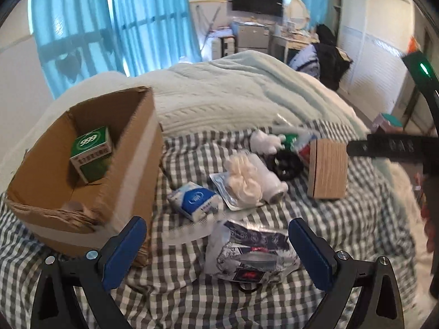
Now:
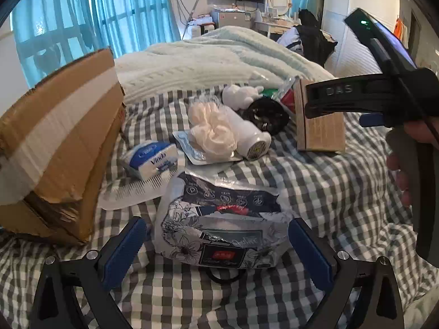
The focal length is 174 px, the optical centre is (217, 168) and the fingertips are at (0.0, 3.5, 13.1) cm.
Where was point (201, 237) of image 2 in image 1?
[240, 265]
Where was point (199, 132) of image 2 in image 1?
[235, 183]
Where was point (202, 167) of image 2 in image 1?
[236, 211]
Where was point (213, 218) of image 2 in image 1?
[247, 254]
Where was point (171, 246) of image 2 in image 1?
[218, 270]
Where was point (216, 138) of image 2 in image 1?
[247, 189]
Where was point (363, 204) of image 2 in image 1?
[352, 240]
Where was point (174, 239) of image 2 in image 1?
[222, 266]
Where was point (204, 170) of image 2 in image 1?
[237, 213]
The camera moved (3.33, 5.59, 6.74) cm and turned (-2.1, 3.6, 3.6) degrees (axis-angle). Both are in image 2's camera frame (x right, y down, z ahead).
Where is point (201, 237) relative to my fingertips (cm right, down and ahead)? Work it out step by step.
Same point in image 1: (240, 265)
Lens distortion: too large to triangulate
Depth by eye ≈ 12.3 cm
Right of the camera ≈ -1.2 cm
Down from the camera ≈ 5.1 cm
From the fingertips = (right, down, depth) - fingertips = (-1.2, 5.1, 12.3) - (0.0, 3.5, 13.1) = (-1.2, 1.6, -0.8) cm
Between the fingers? maybe
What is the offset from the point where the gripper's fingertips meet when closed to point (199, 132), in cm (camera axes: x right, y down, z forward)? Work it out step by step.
Same point in image 1: (235, 183)
Lens distortion: small
With the camera's turn undone = (235, 183) rotated by (2.1, -3.6, -3.6) degrees = (225, 176)
Disparity in y = 176 - 132 = 44 px
Pixels from centre = 176 - 168 = 8 px
Depth = (focal length * move down - pixels from centre * move ahead) / disparity = (174 * 5.59 - 8 * 6.74) / 44 = (972.66 - 53.92) / 44 = 918.74 / 44 = 20.9 cm
Right of the camera ≈ -2.2 cm
Down from the camera ≈ -4.5 cm
From the fingertips = (right, down, depth) - fingertips = (-2.2, -4.5, 20.9) - (0.0, 3.5, 13.1) = (-2.2, -8.0, 7.8) cm
Between the fingers? no
